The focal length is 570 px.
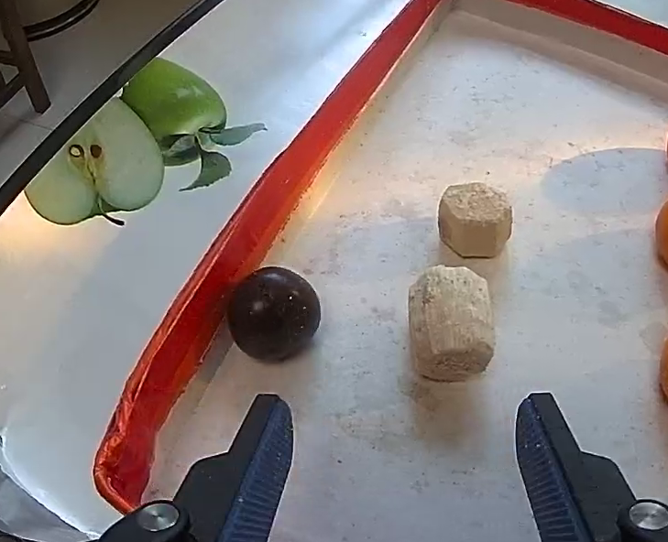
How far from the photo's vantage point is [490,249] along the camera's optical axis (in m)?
0.190

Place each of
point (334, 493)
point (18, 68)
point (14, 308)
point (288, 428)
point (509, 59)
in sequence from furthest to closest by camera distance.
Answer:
point (18, 68), point (509, 59), point (14, 308), point (334, 493), point (288, 428)

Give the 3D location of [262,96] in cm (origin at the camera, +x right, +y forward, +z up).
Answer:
(-3.3, 24.4, 7.8)

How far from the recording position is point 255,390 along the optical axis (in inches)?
6.63

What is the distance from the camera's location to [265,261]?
19.4 cm

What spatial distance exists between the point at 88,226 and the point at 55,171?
2.6 centimetres

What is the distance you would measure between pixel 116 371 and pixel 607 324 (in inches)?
6.50

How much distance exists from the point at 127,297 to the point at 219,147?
0.247 ft

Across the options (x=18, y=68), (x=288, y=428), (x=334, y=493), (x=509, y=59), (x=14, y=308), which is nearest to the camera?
(x=288, y=428)

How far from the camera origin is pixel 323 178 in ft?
0.712

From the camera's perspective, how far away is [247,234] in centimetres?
17.3

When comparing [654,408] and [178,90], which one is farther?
[178,90]

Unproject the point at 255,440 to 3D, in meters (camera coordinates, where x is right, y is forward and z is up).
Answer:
(-0.015, 0.102, -0.031)

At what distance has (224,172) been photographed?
0.219 m

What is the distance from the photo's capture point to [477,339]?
15.2 centimetres

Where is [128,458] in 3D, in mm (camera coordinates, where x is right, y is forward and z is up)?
(-54, 133, -48)

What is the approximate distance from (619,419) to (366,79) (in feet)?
0.527

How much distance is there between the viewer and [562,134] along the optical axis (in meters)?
0.233

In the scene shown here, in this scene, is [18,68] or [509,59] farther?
[18,68]

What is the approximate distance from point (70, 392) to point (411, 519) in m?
0.111

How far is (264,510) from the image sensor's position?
9.5 centimetres

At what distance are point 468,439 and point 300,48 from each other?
0.654ft
